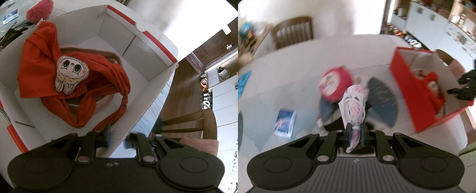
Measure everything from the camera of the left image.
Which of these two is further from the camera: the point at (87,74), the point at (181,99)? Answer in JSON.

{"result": "point at (181,99)"}

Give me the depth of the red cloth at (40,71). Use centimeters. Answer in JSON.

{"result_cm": 11.8}

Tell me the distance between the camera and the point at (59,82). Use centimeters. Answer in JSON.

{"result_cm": 13.6}

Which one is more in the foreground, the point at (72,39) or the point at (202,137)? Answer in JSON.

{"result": "point at (72,39)"}

